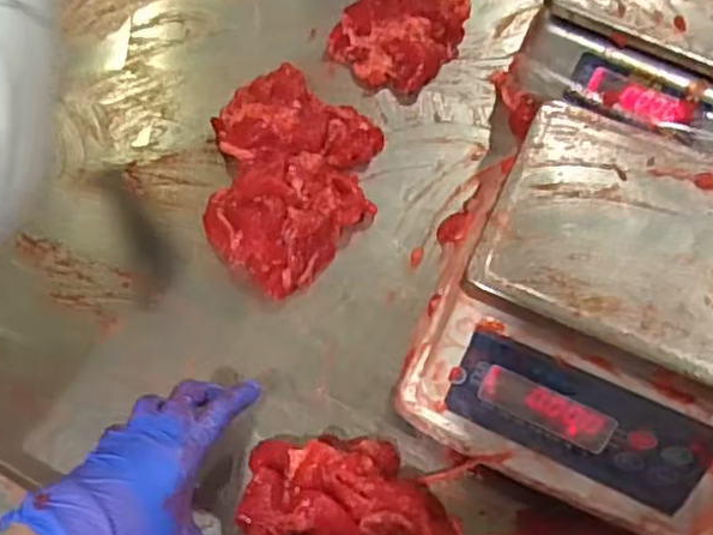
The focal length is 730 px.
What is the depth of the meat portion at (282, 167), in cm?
66.8
